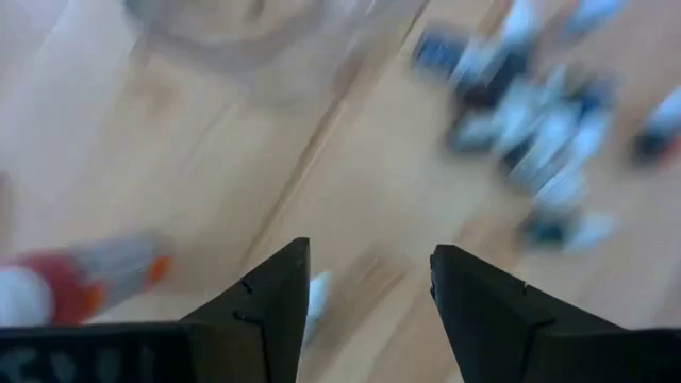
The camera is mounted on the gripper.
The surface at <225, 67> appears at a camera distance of 202 mm.
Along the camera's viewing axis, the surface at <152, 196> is 201 mm out.
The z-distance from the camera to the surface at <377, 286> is 207 mm.
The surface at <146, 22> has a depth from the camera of 200 mm.
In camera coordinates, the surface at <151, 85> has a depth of 200 mm.
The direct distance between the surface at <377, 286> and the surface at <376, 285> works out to 1 mm.
